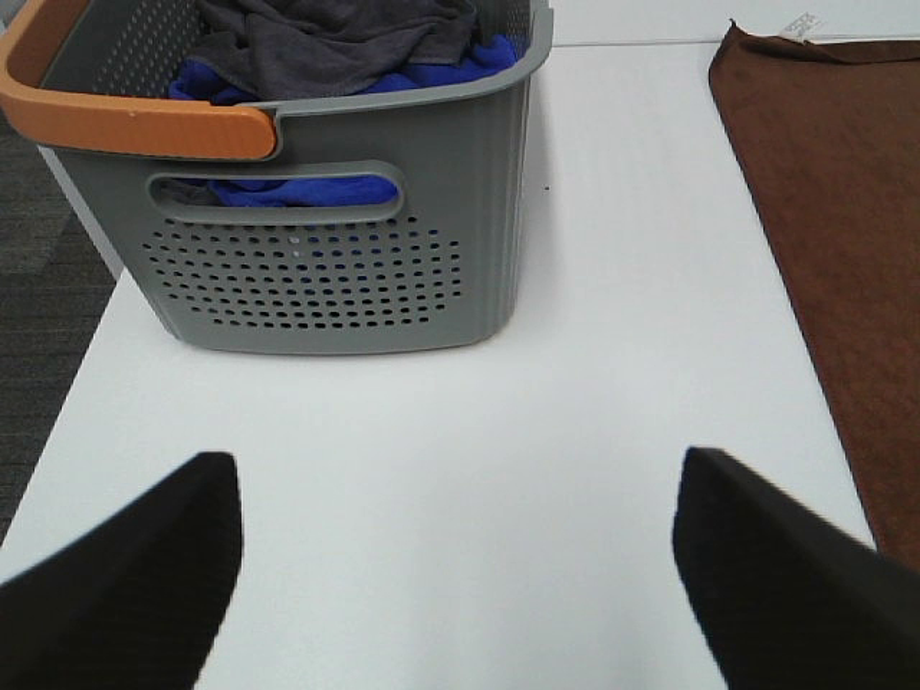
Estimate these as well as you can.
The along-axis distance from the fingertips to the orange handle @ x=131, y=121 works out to 21.3 cm.
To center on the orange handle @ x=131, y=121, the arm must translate left.
